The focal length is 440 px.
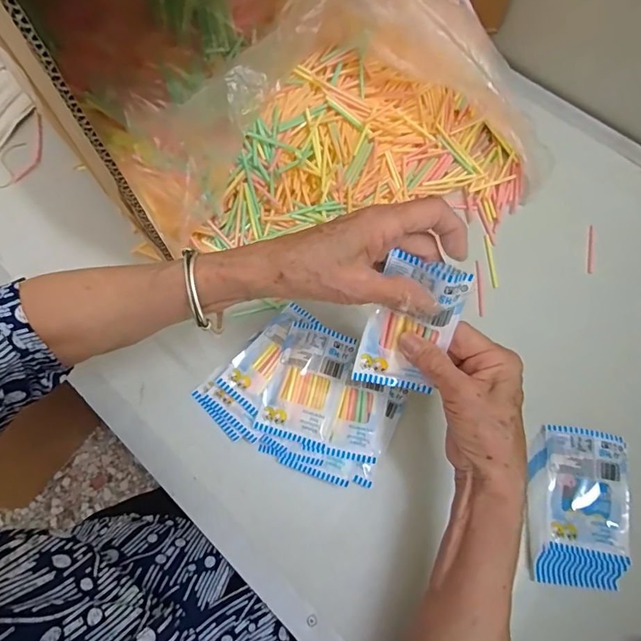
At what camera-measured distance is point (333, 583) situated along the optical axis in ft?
1.142

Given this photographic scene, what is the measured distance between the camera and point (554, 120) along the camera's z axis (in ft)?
1.790

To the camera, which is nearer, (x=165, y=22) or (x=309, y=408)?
(x=309, y=408)

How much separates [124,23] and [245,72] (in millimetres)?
162

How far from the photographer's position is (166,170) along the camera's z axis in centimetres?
43.3

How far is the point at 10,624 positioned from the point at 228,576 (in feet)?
0.662

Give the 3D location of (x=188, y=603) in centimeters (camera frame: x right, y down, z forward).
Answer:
(-10.6, 22.9, 34.1)

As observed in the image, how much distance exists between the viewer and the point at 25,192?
0.504 metres

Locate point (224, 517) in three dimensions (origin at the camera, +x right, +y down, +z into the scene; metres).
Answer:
(-0.081, 0.167, 0.361)

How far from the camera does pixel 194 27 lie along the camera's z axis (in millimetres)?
449

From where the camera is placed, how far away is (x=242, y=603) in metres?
0.367

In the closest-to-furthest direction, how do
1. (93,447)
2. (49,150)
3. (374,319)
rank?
(374,319), (49,150), (93,447)

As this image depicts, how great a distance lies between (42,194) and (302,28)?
34.0cm

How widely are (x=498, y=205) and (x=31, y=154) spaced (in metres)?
0.536

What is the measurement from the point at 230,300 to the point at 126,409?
0.602 feet

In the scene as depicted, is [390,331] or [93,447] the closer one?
[390,331]

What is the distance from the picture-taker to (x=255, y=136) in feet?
1.452

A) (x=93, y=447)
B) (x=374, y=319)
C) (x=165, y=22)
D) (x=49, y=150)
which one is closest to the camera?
(x=374, y=319)

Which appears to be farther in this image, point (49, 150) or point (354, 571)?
point (49, 150)

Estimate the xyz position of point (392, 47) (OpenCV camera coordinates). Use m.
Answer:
(0.075, -0.282, 0.468)

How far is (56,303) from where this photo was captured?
294 mm

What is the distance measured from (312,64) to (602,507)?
51.4 centimetres

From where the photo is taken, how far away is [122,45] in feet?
1.395
